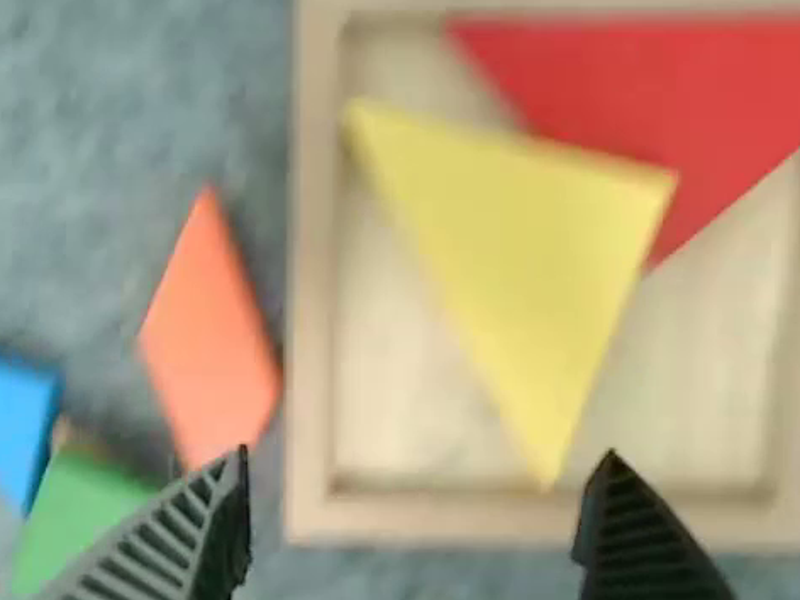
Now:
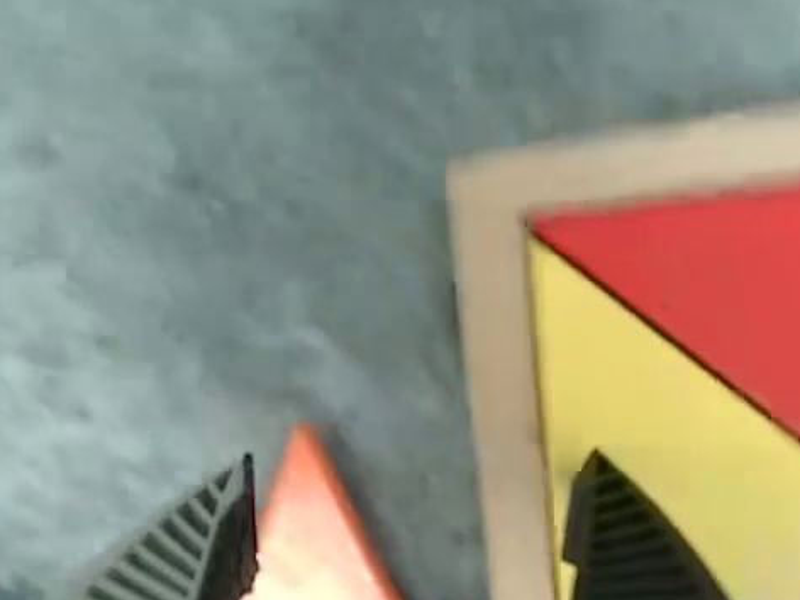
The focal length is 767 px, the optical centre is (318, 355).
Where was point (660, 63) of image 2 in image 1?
out of view
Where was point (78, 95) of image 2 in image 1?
out of view
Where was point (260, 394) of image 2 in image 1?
[180, 169]
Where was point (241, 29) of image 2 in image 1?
out of view
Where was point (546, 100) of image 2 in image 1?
out of view
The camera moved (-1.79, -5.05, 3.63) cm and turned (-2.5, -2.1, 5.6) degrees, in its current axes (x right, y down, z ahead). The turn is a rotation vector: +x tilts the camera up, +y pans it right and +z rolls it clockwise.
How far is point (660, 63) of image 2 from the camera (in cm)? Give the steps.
Same point in image 1: out of view, so can't triangulate
Depth by eye ≈ 10.9 cm
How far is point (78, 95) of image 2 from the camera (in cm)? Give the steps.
Same point in image 1: out of view, so can't triangulate
Depth by eye ≈ 11.6 cm
